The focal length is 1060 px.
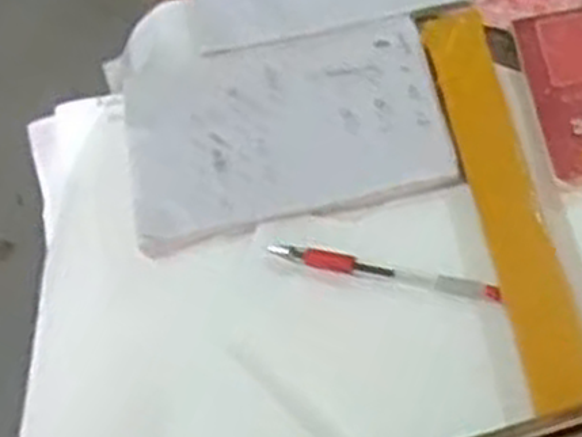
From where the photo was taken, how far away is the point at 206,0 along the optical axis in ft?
2.40

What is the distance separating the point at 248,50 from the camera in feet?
2.30

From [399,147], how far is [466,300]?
11.2cm

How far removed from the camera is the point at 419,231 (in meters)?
0.61

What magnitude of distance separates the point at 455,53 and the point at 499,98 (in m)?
0.05

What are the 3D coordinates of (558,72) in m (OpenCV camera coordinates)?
(0.168, -0.092, 0.653)

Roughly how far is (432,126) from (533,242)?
0.342 feet

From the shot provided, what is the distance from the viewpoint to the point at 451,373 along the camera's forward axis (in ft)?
1.85

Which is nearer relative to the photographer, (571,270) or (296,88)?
(571,270)

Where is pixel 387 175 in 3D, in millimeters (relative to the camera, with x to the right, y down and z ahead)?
(58, -26, 636)

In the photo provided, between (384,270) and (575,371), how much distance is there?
4.91 inches

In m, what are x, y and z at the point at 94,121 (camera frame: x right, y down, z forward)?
(-0.126, -0.064, 0.722)

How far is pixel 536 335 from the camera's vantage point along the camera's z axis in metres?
0.56

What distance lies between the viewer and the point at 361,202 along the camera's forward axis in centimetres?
63.2

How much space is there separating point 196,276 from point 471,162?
17.4 centimetres

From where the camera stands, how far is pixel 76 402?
2.180ft

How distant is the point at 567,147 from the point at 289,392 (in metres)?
0.22

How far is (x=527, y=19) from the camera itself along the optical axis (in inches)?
26.85

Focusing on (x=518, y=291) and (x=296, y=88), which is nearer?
(x=518, y=291)

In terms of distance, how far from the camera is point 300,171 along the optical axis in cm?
65.1
